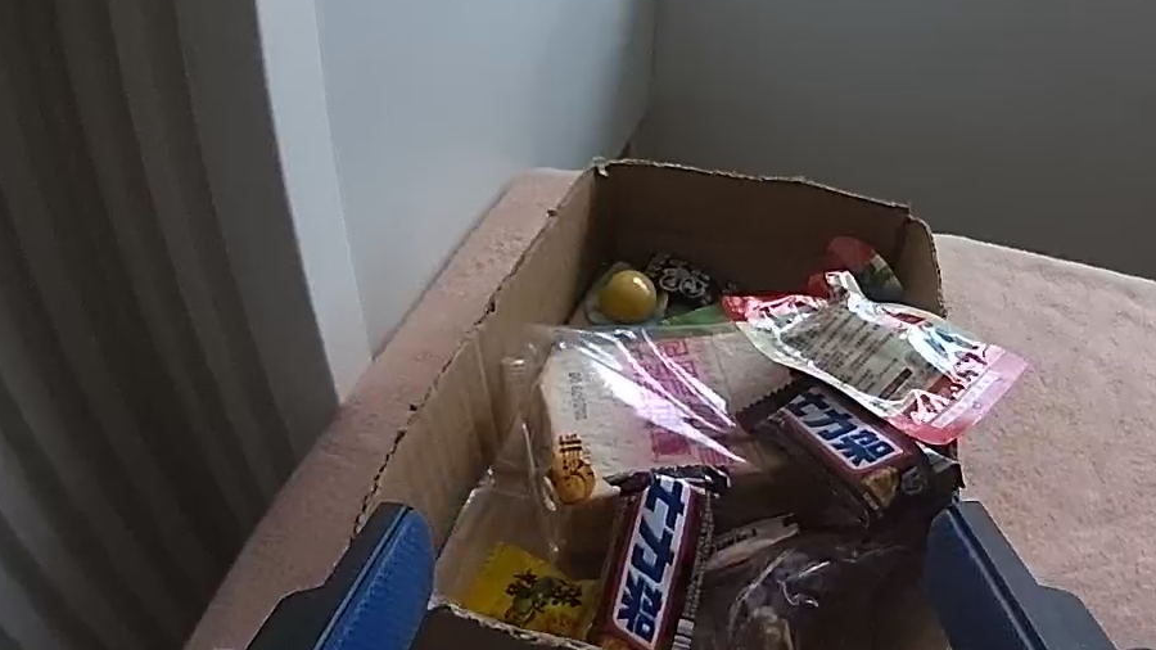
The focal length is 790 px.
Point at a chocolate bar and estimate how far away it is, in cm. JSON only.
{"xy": [663, 540], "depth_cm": 22.6}
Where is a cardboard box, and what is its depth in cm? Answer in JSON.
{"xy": [762, 233], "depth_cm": 39.3}
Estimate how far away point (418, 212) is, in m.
0.385
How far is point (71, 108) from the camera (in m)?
0.258
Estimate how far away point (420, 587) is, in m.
0.107
